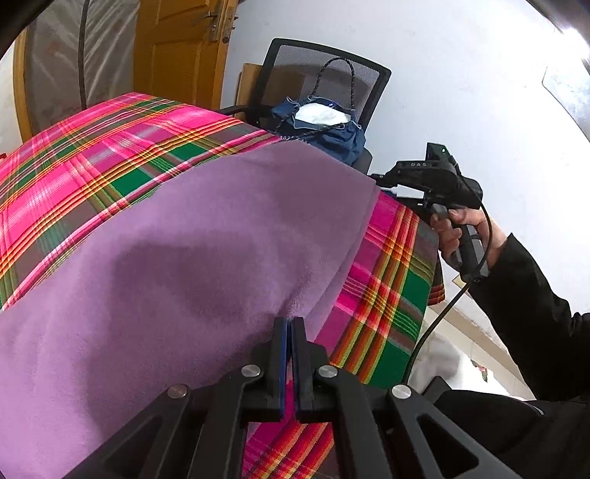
the blue bag distance from viewpoint (cm):
62.8
nearer item, the purple cloth near [184, 253] vs the spot at [477, 183]:
purple cloth near [184, 253]
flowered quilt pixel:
Not in view
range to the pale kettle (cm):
Not in view
